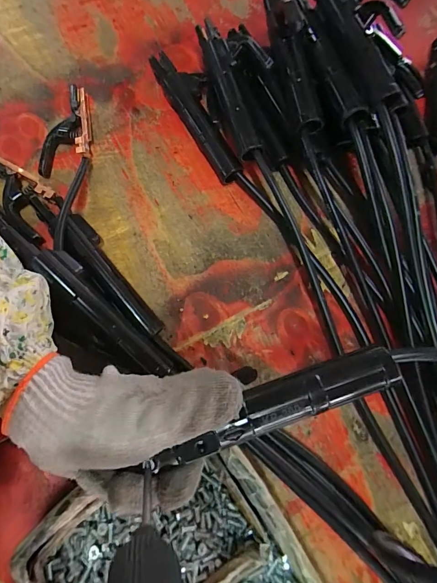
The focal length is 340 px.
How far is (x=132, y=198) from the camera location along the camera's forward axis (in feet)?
1.201

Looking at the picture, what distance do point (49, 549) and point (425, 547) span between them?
12.37 inches

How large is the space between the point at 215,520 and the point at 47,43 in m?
0.561

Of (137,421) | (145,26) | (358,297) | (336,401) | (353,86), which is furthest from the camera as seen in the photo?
(145,26)

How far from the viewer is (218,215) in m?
0.379

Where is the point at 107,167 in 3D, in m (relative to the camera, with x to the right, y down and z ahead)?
(-0.131, -0.146, 0.367)

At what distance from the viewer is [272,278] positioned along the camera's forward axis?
372mm

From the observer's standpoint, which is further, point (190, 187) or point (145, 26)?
point (145, 26)

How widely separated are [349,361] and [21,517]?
0.297 metres

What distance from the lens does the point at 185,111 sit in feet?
1.250

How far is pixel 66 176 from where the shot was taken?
359 mm

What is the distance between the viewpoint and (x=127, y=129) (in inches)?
15.07

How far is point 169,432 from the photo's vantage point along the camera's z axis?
0.210m

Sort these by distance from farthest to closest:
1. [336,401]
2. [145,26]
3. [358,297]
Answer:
[145,26], [358,297], [336,401]

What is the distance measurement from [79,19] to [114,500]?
551mm

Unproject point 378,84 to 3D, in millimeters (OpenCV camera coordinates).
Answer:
(154, -202, 317)

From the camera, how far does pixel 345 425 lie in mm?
354

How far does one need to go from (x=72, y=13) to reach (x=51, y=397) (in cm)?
50.9

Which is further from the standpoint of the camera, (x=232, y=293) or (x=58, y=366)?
(x=232, y=293)

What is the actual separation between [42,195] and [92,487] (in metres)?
0.273

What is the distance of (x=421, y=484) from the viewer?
0.350 metres

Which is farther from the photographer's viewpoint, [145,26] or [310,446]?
[145,26]

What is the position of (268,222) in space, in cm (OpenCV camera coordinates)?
(5.6, -8.2, 38.6)
